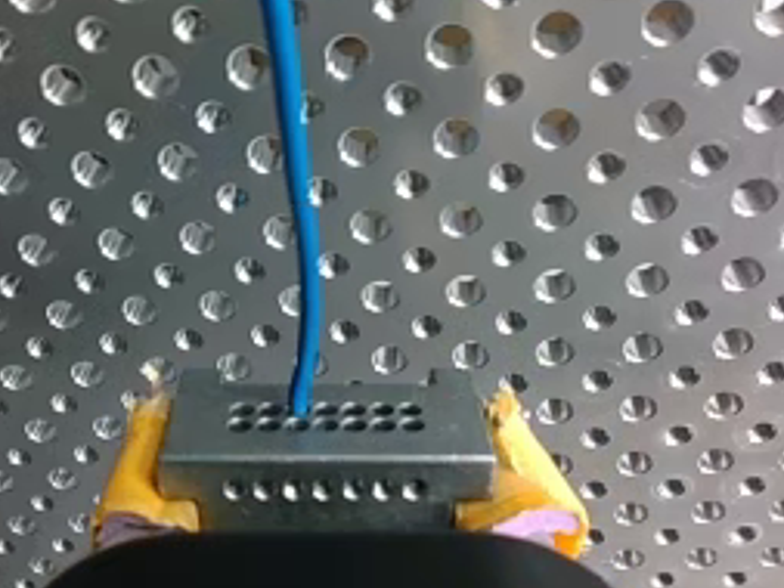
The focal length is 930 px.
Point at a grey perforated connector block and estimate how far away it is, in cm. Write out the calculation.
Position in the image: (364, 468)
Edge pixels: (162, 451), (491, 451)
Size in the image = 491 − 162 = 329 px
Actual size ≈ 3.9 cm
Distance from the camera = focal length × actual size ÷ size in the image = 930 × 3.9 ÷ 329 = 11.0 cm
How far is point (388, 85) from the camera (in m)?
0.188
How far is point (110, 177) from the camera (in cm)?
20.9
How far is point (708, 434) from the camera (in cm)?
23.8
